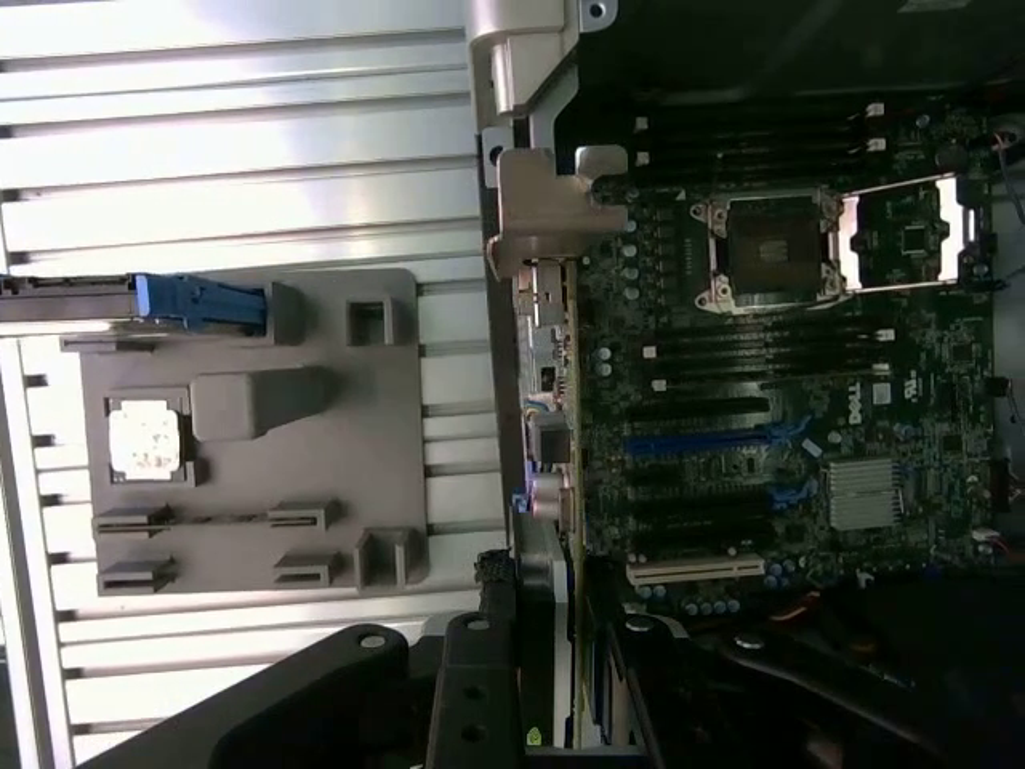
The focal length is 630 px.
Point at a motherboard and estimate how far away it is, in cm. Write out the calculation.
Pixel: (785, 319)
Endpoints: (781, 112), (786, 589)
Size in pixels = sqrt((786 - 781)**2 + (589 - 112)**2) = 477 px
Actual size ~ 29.9 cm
Depth = focal length * actual size / size in pixels = 630 * 29.9 / 477 = 39.5 cm
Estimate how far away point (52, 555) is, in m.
0.419
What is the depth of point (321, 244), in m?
0.407
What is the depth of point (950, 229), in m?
0.348
